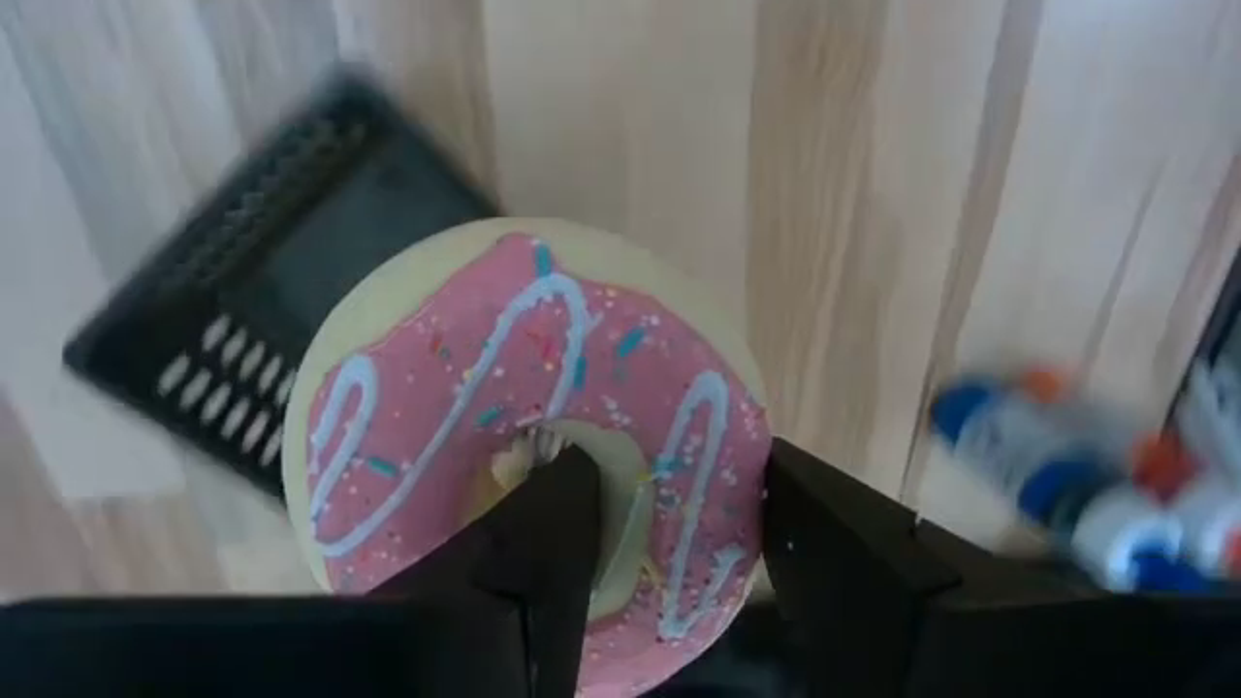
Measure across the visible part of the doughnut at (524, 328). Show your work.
Actual span ≈ 7.4 cm
Edge pixels: (312, 347), (758, 530)
Span in pixels = √((758 − 312)² + (530 − 347)²) = 482 px
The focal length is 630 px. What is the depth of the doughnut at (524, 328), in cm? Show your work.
Depth = focal length × actual span / span in pixels = 630 × 7.4 / 482 = 9.7 cm
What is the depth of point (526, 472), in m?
0.096
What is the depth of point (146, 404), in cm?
16.5
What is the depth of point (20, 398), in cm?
21.0
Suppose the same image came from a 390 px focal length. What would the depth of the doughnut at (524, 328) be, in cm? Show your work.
Depth = focal length × actual span / span in pixels = 390 × 7.4 / 482 = 6.0 cm
